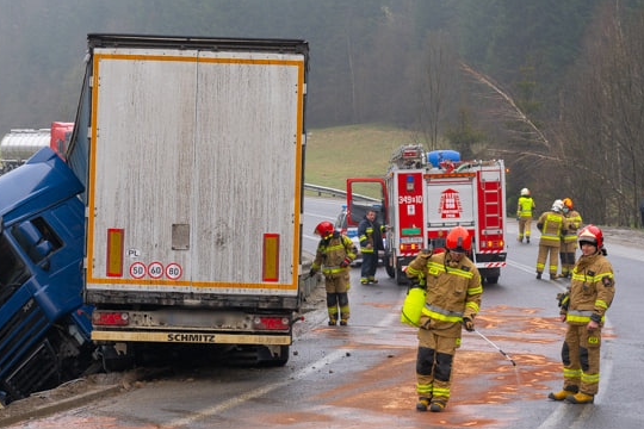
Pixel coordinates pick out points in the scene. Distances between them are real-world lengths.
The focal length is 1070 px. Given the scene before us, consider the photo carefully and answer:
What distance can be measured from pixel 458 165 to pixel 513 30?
54.0 m

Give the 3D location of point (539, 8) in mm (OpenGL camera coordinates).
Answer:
(14777, 13990, -74761)

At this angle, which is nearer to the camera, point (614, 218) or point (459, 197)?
point (459, 197)

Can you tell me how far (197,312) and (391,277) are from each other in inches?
616

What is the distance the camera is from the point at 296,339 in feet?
55.1

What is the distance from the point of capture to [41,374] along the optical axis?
42.8 feet

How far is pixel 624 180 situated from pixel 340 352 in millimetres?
22739

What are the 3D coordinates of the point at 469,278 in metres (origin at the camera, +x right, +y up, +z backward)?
(1.52, -0.66, -11.17)

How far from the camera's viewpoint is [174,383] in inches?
499

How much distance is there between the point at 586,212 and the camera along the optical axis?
43.4 m

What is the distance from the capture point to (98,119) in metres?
11.6

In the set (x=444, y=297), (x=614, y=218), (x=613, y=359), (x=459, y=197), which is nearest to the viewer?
(x=444, y=297)

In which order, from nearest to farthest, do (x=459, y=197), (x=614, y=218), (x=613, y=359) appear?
1. (x=613, y=359)
2. (x=459, y=197)
3. (x=614, y=218)

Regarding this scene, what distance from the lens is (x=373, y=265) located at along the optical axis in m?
25.5

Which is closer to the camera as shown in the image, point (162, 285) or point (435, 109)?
point (162, 285)

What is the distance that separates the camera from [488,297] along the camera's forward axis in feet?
74.0

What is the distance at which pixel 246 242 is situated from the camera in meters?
11.7

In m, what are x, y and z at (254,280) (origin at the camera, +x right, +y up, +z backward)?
(-0.74, -0.73, -11.77)

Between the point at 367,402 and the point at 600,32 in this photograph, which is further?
the point at 600,32

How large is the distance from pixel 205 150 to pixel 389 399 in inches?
133

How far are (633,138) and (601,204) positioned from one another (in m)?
14.7

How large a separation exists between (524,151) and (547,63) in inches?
747

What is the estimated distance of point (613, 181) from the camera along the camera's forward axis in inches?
1451
